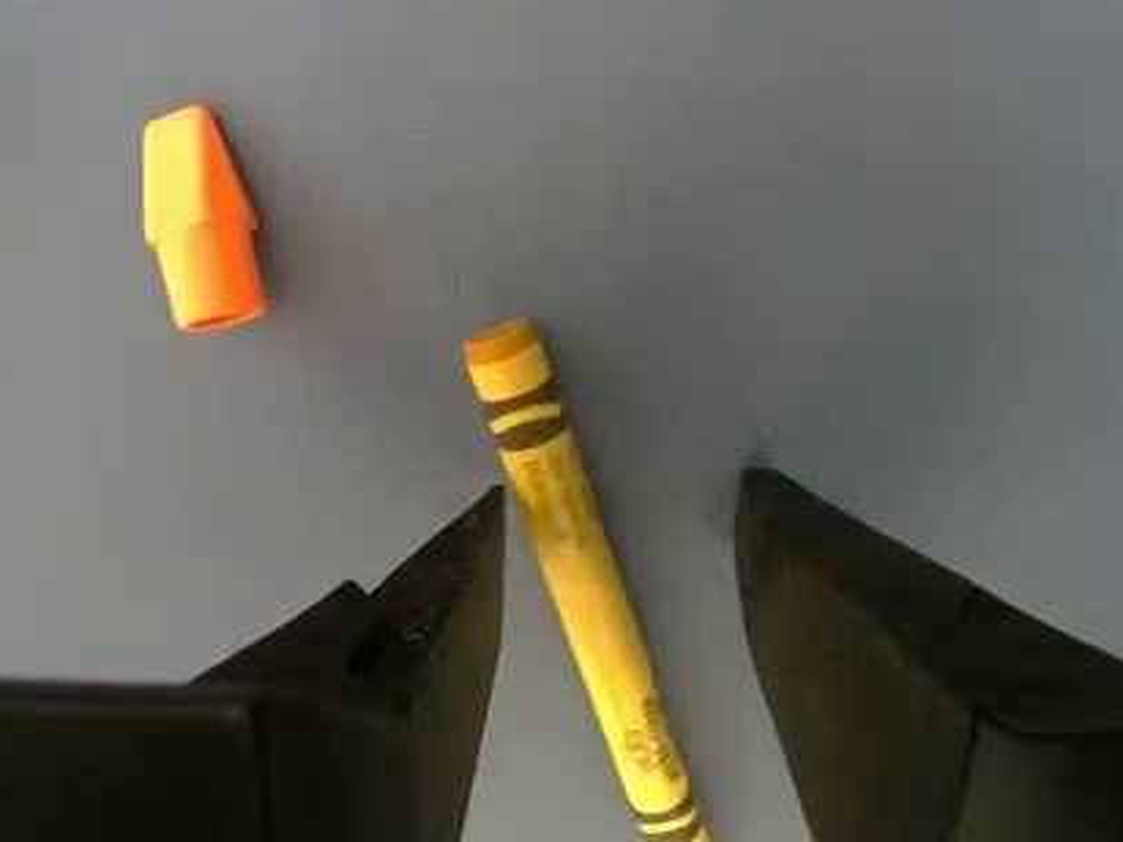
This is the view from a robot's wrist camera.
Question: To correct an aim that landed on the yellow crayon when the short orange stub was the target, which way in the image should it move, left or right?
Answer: Left

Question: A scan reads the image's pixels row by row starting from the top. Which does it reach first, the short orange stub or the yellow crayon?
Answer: The short orange stub

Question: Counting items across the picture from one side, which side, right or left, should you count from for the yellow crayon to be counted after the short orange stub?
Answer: Left

